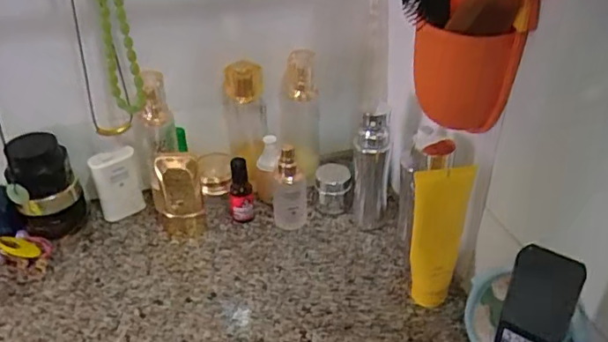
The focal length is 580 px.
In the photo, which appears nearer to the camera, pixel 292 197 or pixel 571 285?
pixel 571 285

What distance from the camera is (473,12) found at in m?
0.470

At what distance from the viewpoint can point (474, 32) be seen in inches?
18.89

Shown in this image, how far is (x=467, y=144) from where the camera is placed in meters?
0.590

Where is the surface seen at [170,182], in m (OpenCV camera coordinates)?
(-0.159, 0.013, 0.688)

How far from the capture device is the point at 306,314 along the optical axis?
2.035ft

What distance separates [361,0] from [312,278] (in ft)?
1.149

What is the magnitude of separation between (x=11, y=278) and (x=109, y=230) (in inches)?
4.86

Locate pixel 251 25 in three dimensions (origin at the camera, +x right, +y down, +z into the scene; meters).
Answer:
(-0.065, -0.182, 0.720)

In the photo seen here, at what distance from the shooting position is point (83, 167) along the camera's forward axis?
743 millimetres

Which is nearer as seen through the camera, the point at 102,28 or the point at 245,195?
the point at 102,28

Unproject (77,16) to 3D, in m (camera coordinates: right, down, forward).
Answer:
(-0.241, -0.164, 0.612)

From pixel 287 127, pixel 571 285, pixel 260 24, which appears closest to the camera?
pixel 571 285

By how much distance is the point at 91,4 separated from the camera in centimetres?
60.1

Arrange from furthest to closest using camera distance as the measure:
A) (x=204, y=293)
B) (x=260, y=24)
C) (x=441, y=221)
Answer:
(x=260, y=24)
(x=204, y=293)
(x=441, y=221)

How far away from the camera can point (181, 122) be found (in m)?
0.794

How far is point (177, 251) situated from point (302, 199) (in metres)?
0.166

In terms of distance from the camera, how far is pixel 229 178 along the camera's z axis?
75.9 cm

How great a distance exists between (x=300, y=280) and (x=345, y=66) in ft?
1.176

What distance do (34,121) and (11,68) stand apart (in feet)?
0.231

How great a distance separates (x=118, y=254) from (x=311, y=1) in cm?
41.9

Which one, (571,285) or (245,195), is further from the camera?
(245,195)

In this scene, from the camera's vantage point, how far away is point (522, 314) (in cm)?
42.3
